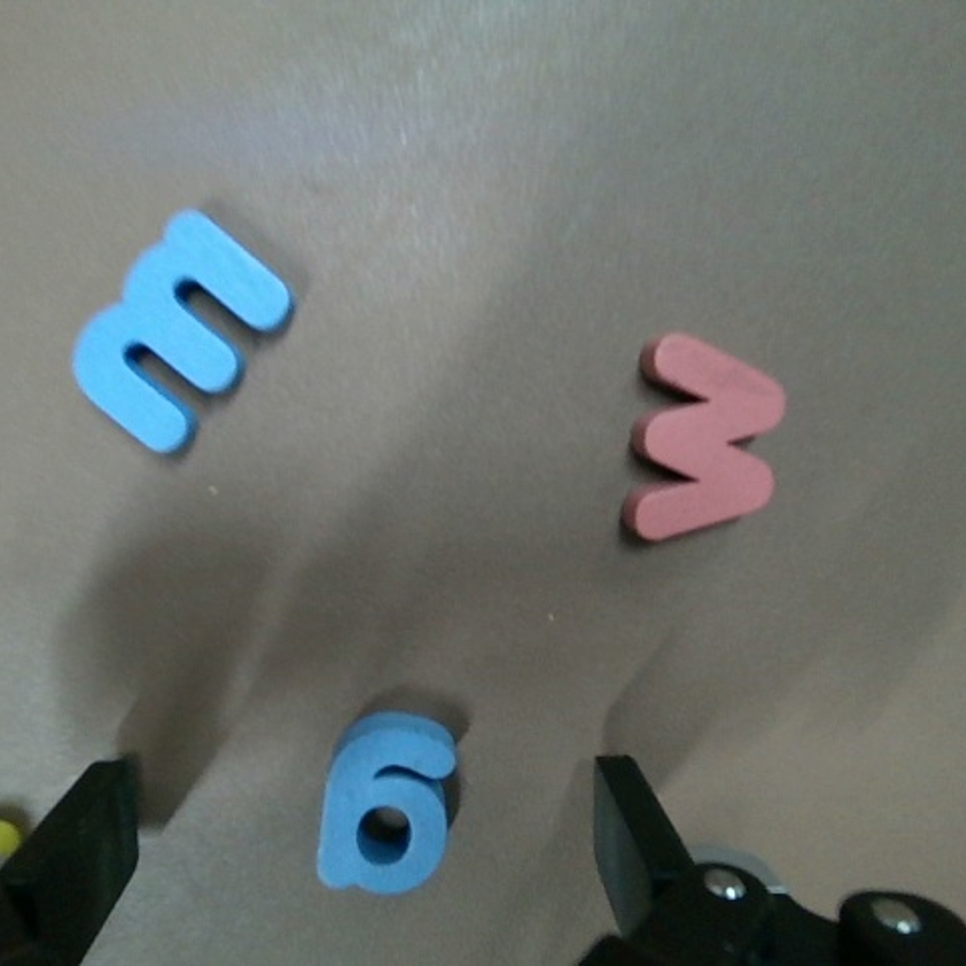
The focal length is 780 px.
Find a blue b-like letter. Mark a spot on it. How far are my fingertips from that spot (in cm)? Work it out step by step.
Where the fingertips would meet: at (365, 769), depth ~ 16.4 cm
Blue b-like letter: at (389, 801), depth ~ 14.6 cm
Forward = object depth - fingertip depth = 14.6 - 16.4 = -1.8 cm
Right of the fingertips ~ 0.6 cm
Down from the fingertips ~ 0.0 cm
Distance = sqrt(forward**2 + right**2 + down**2) = sqrt((-1.8)**2 + 0.6**2 + 0.0**2) = 1.9 cm
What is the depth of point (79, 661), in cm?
14.7
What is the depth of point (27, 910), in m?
0.110
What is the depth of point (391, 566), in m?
0.146
